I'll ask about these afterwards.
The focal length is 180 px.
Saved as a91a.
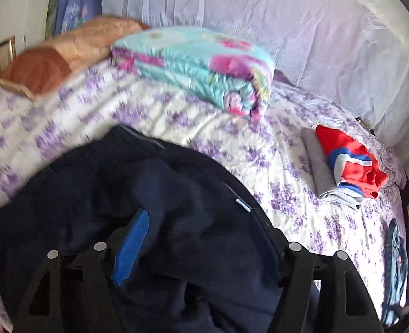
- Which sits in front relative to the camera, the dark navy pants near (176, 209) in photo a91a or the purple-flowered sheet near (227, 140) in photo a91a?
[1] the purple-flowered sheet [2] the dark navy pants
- [2] the dark navy pants
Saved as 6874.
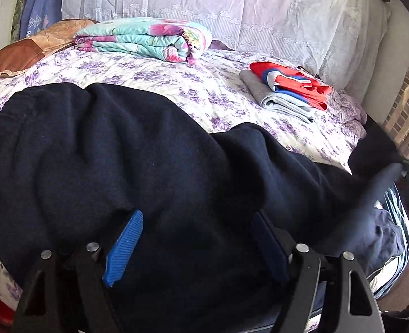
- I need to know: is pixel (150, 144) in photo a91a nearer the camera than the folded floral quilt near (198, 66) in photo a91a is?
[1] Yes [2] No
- [1] Yes
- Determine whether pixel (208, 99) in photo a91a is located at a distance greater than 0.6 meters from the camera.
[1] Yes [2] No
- [2] No
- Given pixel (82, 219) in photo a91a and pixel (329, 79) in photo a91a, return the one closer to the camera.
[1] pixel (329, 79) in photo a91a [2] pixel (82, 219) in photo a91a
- [2] pixel (82, 219) in photo a91a
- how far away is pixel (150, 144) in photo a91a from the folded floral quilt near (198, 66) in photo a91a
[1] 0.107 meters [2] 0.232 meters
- [2] 0.232 meters
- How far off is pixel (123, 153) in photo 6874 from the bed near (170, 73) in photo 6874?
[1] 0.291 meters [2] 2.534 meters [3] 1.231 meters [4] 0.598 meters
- [1] 0.291 meters
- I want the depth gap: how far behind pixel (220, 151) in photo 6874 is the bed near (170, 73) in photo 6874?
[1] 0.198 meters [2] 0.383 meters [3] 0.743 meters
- [1] 0.198 meters
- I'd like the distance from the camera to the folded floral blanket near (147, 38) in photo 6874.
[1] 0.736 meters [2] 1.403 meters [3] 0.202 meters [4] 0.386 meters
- [4] 0.386 meters
